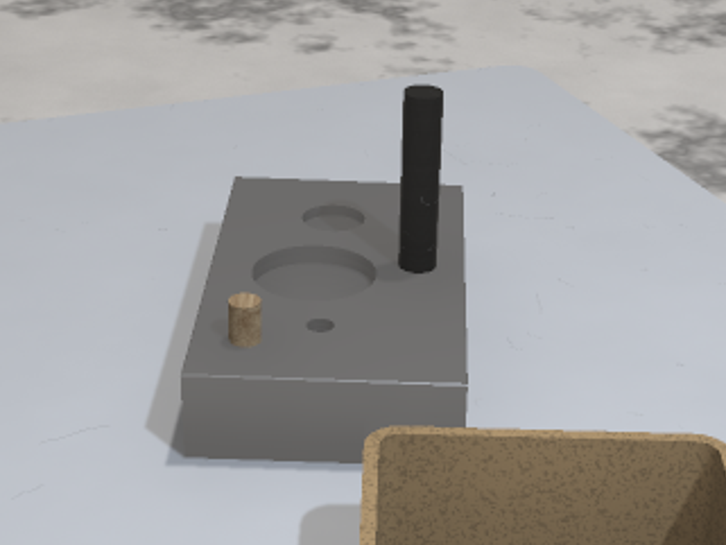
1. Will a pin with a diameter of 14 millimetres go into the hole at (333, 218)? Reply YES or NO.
YES
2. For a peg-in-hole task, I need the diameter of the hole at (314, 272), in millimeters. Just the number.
45
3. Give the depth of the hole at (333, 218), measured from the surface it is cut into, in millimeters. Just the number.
4
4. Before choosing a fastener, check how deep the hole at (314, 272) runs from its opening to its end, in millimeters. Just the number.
7
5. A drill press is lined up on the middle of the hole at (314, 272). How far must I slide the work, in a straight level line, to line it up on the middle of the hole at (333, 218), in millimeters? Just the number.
48
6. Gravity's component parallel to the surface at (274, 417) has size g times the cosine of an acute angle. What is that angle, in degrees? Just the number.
0
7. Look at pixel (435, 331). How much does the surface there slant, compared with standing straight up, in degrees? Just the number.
90
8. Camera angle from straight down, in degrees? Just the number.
64
